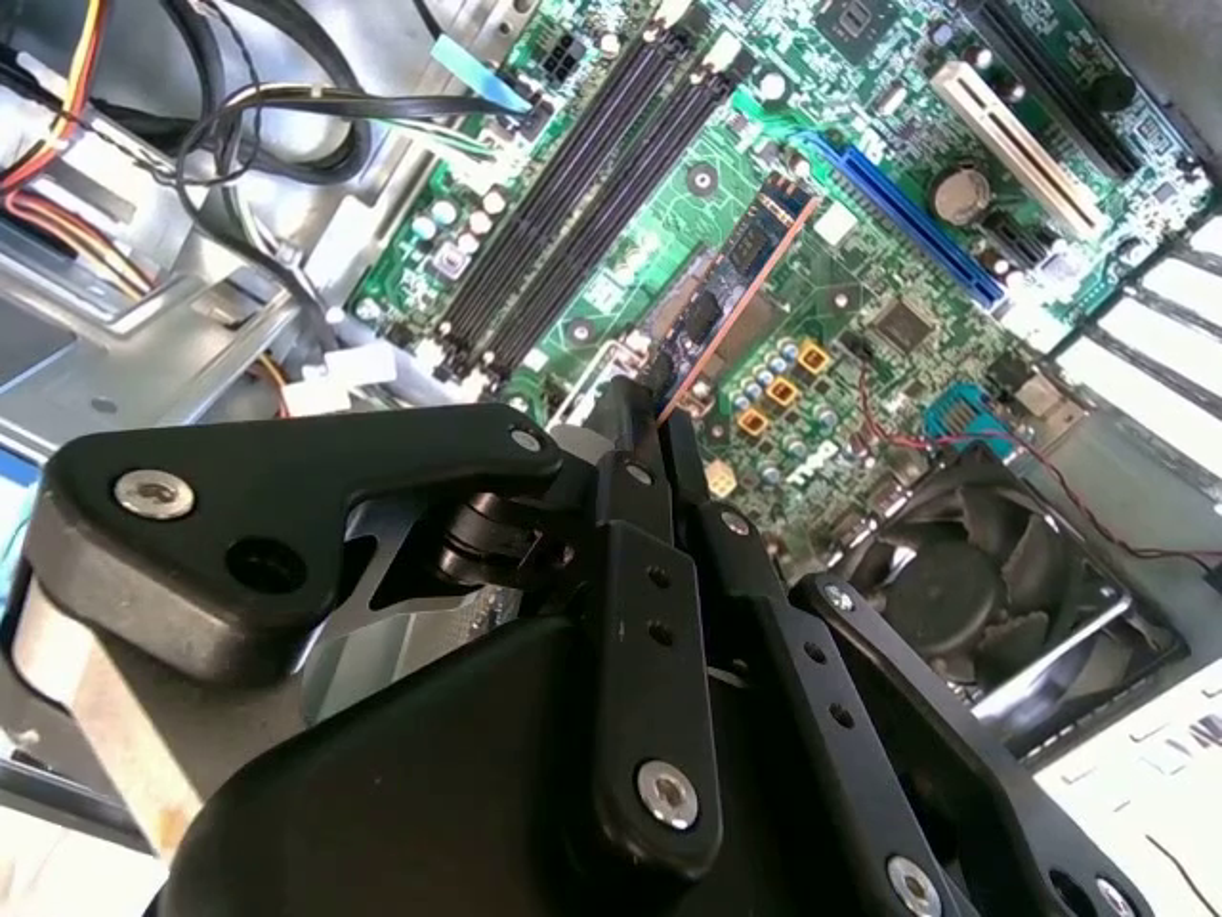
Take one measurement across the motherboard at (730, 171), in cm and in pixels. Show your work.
Real size ≈ 23.5 cm
Opposite edges: (522, 34), (1020, 364)
Apparent size = √((1020 - 522)² + (364 - 34)²) = 597 px
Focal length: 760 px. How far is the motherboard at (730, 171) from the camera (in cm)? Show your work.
Distance from the camera = focal length · real size / apparent size = 760 · 23.5 / 597 = 29.9 cm
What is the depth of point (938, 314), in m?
0.312
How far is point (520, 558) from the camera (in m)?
0.113
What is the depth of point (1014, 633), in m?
0.229
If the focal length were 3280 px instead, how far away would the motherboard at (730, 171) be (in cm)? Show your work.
Distance from the camera = focal length · real size / apparent size = 3280 · 23.5 / 597 = 129.1 cm
